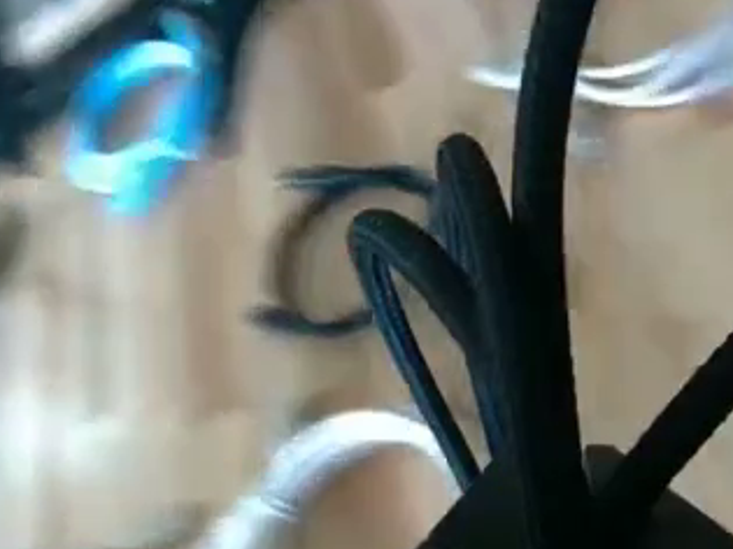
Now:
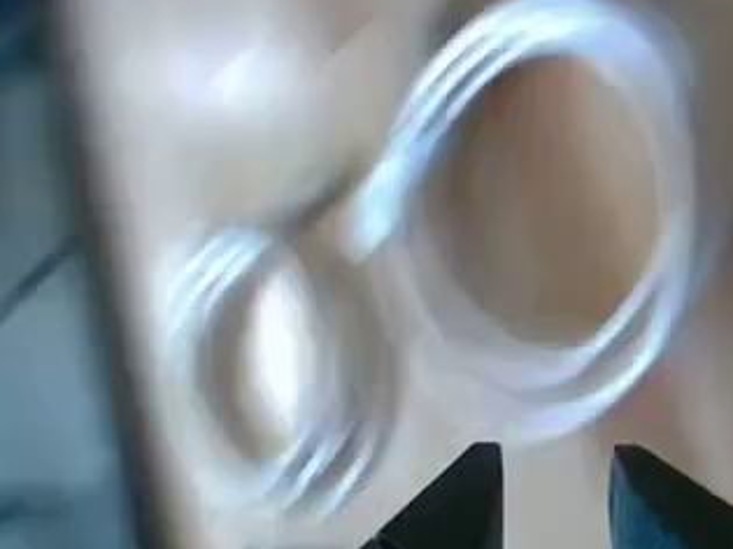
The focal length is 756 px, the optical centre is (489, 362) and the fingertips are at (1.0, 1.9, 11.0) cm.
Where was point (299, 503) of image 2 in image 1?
out of view
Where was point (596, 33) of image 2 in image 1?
[419, 440]
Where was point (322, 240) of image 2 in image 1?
out of view
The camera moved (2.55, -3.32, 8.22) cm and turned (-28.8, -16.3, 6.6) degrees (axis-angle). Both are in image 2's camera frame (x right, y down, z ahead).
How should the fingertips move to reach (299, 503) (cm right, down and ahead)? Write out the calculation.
In image 1: out of view, so can't triangulate
Depth by eye ≈ 35.0 cm
Right of the camera = (x - centre x) × depth / focal length = (299 - 489) × 35.0 / 756 = -8.8 cm
Down from the camera = (y - centre y) × depth / focal length = (503 - 362) × 35.0 / 756 = 6.5 cm
Offset = (right, down, depth) - fingertips = (-8.8, 6.5, 35.0) - (1.0, 1.9, 11.0) = (-9.8, 4.6, 24.0) cm
Between the fingers? no
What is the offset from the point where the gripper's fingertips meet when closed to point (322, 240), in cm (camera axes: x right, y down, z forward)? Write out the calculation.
In image 1: out of view, so can't triangulate
Depth by eye ≈ 34.9 cm
Right of the camera = (x - centre x) × depth / focal length = (322 - 489) × 34.9 / 756 = -7.7 cm
Down from the camera = (y - centre y) × depth / focal length = (240 - 362) × 34.9 / 756 = -5.6 cm
Offset = (right, down, depth) - fingertips = (-7.7, -5.6, 34.9) - (1.0, 1.9, 11.0) = (-8.7, -7.5, 23.9) cm
Between the fingers? no
